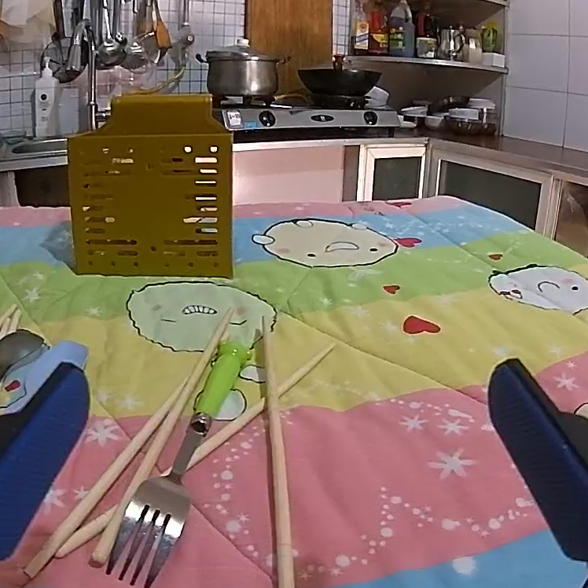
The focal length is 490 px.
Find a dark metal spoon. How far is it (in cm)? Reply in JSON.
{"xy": [1, 377], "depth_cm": 25.1}
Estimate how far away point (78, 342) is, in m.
0.307
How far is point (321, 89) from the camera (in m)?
1.750
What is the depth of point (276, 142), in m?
1.422
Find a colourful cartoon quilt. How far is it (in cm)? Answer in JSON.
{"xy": [520, 303], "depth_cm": 35.9}
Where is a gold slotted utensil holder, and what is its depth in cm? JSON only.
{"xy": [152, 203], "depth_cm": 42.0}
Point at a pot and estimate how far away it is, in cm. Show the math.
Position in the image: (245, 74)
Edges: (207, 67), (277, 73)
Size in the image = √((277 - 207)² + (73 - 67)²) = 70 px
Real size ≈ 23.5 cm
Depth = focal length · real size / size in the image = 490 · 23.5 / 70 = 164.5 cm
